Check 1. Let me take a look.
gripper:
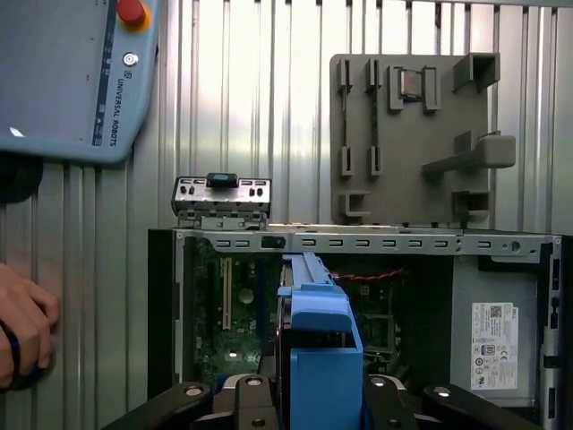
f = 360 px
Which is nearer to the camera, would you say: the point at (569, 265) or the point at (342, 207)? Should be the point at (569, 265).
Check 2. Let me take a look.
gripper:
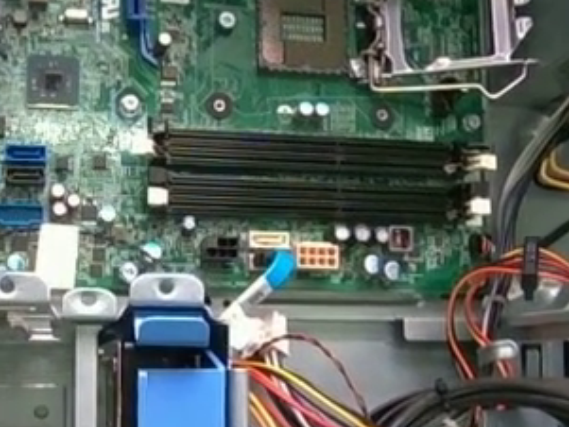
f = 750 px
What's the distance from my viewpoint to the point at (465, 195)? The point at (465, 195) sits about 34.1 centimetres away.
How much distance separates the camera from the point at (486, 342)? Around 32.7 centimetres.
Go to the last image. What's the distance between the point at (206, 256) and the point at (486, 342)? They're about 12.4 centimetres apart.
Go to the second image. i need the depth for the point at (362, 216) The depth is 33.7 centimetres.
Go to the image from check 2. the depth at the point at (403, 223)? I'd estimate 34.7 centimetres.
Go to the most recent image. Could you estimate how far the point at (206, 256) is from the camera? Approximately 31.4 centimetres.
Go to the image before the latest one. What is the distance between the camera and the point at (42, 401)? It's about 45.1 centimetres away.
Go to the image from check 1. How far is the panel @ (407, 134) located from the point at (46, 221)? ~47.6 centimetres
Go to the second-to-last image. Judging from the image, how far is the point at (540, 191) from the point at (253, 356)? Approximately 44.0 centimetres.
